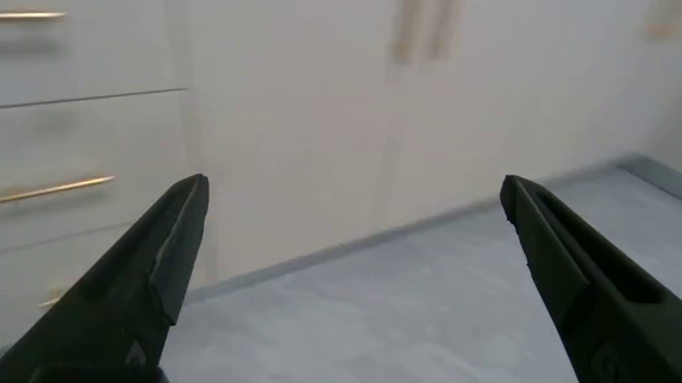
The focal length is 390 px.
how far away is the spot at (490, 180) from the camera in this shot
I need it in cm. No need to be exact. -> 124 cm
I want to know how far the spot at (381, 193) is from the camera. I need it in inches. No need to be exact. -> 40 in
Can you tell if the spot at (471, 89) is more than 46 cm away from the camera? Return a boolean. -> true
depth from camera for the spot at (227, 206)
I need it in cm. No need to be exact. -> 81 cm
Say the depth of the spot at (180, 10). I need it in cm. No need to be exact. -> 54 cm
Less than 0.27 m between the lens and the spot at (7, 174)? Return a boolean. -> false
